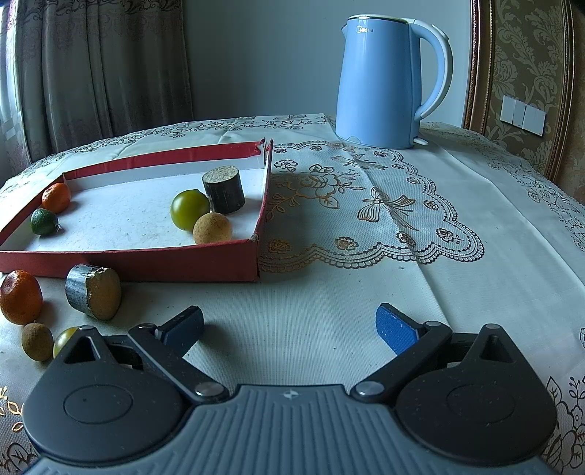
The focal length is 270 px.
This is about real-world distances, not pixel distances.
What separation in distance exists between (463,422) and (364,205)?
23.1cm

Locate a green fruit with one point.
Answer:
(65, 337)

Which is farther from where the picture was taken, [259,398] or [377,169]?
[377,169]

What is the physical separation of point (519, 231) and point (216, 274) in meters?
0.308

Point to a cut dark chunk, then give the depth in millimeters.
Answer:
(93, 291), 133 millimeters

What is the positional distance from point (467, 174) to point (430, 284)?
26.7 centimetres

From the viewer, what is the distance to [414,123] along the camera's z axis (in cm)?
39.0

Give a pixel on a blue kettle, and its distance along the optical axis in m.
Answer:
(387, 80), 0.351 m

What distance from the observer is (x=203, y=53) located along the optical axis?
1.008m

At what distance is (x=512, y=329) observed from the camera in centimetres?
13.6

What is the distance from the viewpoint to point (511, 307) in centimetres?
15.1

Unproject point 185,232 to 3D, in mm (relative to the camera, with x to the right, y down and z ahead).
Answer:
(-90, -10, 224)

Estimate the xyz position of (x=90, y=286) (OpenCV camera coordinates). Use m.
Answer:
(-0.122, 0.026, 0.133)

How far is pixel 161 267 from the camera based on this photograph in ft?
0.528

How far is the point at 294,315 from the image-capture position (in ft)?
0.520

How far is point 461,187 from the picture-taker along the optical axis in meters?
0.301

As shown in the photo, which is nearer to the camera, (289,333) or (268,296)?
(289,333)

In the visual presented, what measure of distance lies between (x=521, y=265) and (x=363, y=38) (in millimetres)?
384

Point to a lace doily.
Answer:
(365, 204)

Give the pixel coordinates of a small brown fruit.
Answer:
[37,341]

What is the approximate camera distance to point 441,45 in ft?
0.922

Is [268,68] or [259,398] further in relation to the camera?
[268,68]
